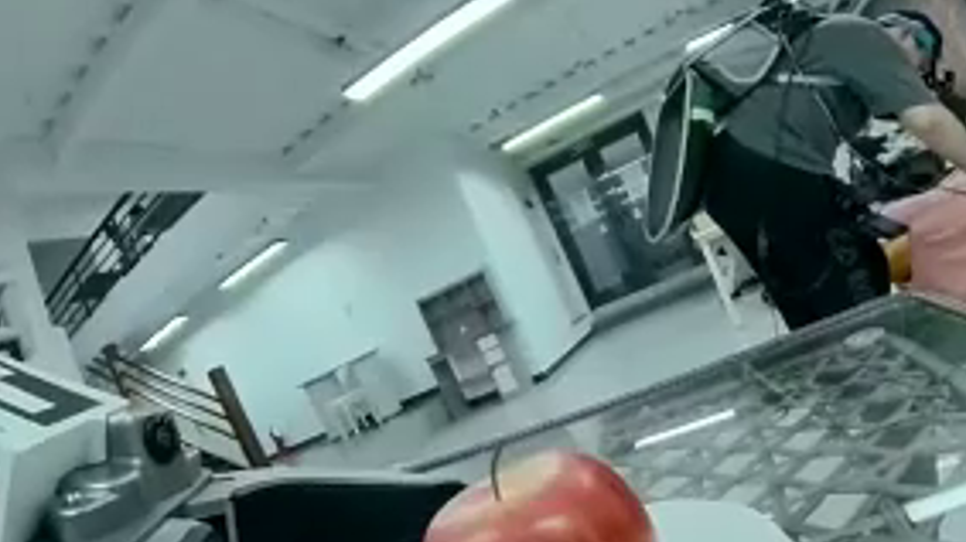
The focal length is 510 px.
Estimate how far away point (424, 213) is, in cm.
486.8
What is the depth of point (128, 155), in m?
2.804
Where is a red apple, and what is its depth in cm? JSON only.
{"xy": [551, 523], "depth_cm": 14.1}
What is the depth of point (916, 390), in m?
0.266
